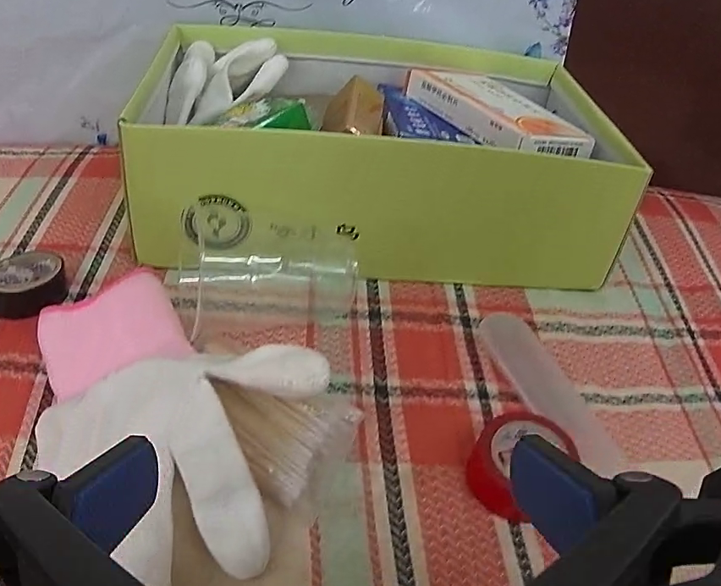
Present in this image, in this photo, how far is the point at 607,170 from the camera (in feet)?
1.021

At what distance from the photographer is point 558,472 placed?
0.387 feet

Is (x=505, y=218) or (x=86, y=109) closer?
(x=505, y=218)

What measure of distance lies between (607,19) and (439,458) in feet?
1.156

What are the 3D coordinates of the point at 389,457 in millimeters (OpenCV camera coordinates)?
(13, 71, 264)

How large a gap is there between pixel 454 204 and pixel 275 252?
98mm

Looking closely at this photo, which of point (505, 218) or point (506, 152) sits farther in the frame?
point (505, 218)

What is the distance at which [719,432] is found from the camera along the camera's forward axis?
302mm

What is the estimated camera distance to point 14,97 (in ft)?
1.359

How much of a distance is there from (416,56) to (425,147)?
15.9cm

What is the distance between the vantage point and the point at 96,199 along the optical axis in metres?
0.375

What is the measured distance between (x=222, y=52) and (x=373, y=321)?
0.734ft

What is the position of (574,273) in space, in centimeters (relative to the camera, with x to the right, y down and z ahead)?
(12.8, -1.2, 36.1)

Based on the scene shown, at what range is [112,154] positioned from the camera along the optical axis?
1.401 feet

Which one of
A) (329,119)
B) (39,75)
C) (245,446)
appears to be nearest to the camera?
(245,446)

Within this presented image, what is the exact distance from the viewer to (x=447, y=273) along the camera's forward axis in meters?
0.353

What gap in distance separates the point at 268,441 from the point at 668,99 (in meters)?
0.428

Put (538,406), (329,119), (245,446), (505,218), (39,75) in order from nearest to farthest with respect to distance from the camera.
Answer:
(245,446)
(538,406)
(505,218)
(329,119)
(39,75)

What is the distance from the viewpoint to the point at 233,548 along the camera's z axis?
20.9 centimetres

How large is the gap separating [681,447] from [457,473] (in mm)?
129

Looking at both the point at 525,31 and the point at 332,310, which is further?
the point at 525,31

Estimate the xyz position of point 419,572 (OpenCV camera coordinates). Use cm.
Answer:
(2.3, 10.7, 22.4)

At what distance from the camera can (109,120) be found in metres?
0.438
